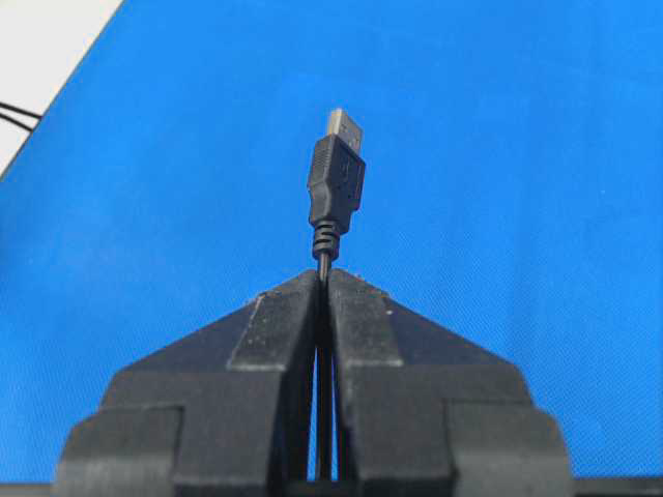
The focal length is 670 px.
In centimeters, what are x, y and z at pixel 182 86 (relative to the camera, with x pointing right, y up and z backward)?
(-7.4, 8.8, -34.4)

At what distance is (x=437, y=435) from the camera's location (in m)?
0.078

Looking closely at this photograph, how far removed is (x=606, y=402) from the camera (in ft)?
0.803

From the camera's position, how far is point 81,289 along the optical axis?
0.907ft

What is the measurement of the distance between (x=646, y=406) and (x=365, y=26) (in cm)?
23.8

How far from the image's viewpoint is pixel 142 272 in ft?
0.920

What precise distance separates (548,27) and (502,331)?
0.623 ft

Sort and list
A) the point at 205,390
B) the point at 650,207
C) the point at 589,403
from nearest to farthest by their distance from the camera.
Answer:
1. the point at 205,390
2. the point at 589,403
3. the point at 650,207

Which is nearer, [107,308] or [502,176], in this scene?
[107,308]

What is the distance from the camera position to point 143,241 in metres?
0.289

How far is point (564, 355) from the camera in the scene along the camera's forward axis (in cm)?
25.5

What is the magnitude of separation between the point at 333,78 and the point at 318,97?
0.64 inches

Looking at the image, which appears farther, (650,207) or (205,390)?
(650,207)

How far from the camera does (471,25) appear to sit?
365 millimetres

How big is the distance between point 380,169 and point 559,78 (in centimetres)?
11.0

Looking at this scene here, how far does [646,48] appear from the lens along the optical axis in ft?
1.151

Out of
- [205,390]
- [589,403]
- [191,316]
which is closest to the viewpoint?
[205,390]

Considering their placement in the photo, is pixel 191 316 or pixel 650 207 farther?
pixel 650 207

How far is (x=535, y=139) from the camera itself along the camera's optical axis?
0.317 metres

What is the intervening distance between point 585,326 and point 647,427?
4.3cm

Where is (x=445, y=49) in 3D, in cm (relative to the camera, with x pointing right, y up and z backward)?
(6.2, 11.0, -35.4)

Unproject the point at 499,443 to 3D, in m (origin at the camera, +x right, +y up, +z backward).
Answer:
(0.019, -0.021, -0.075)
